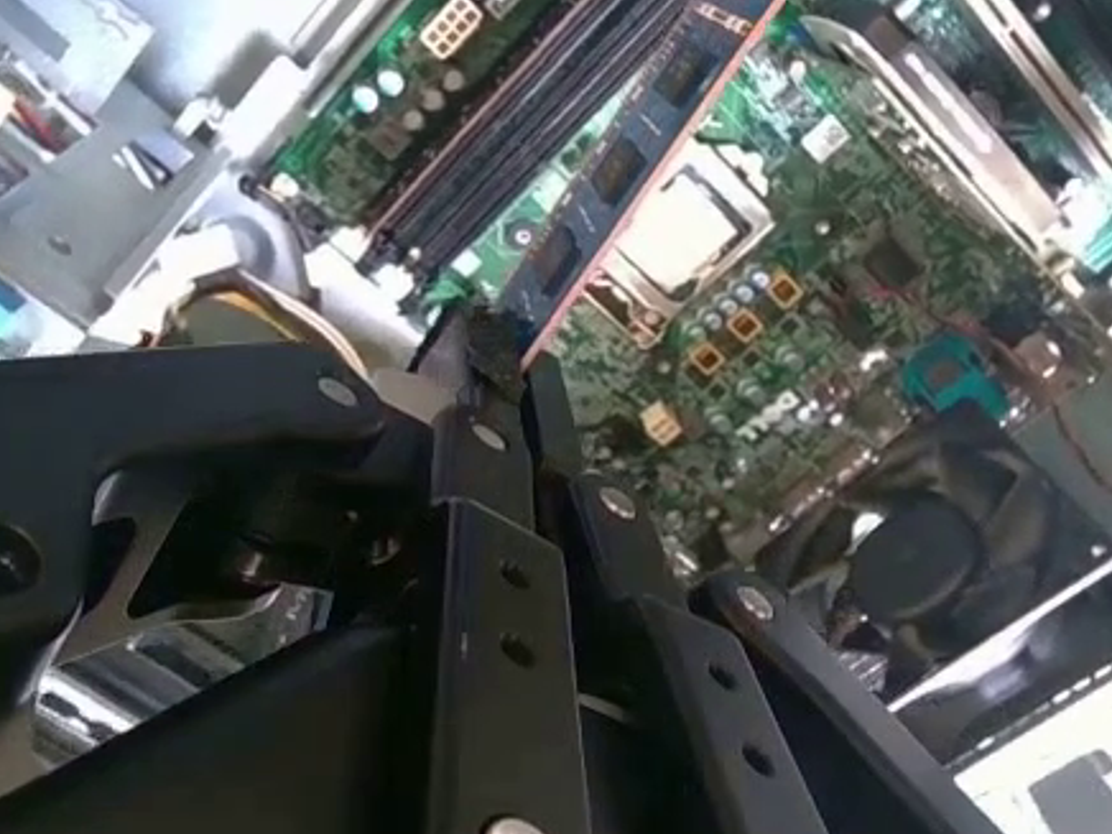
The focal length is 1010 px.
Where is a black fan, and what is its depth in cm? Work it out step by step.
Pixel: (937, 549)
Edge pixels: (838, 628), (1033, 468)
Apparent size = √((1033 − 838)² + (628 − 468)²) = 252 px
Physical size ≈ 7.4 cm
Depth = focal length × physical size ÷ apparent size = 1010 × 7.4 ÷ 252 = 29.7 cm
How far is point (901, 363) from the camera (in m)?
0.384
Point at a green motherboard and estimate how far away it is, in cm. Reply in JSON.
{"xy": [819, 345], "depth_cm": 38.0}
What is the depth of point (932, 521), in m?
0.313
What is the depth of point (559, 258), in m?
0.161
